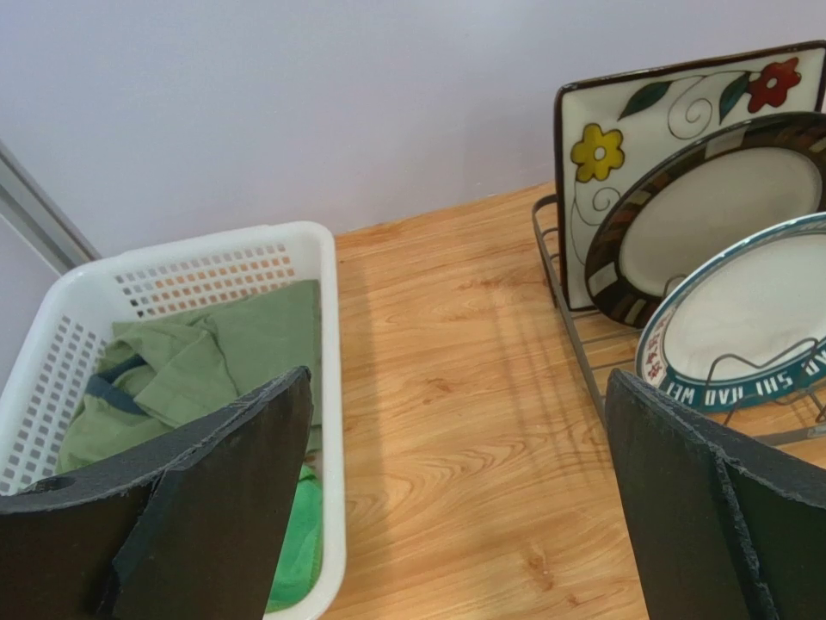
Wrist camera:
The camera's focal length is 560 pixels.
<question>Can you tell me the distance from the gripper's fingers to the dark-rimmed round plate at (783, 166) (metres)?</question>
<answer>0.381</answer>
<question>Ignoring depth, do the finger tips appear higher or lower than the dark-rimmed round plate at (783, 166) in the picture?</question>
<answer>lower</answer>
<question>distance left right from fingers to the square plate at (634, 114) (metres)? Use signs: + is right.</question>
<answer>0.132</answer>
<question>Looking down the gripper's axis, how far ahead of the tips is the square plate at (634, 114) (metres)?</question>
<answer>0.313</answer>
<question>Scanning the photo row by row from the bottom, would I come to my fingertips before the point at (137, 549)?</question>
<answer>no</answer>
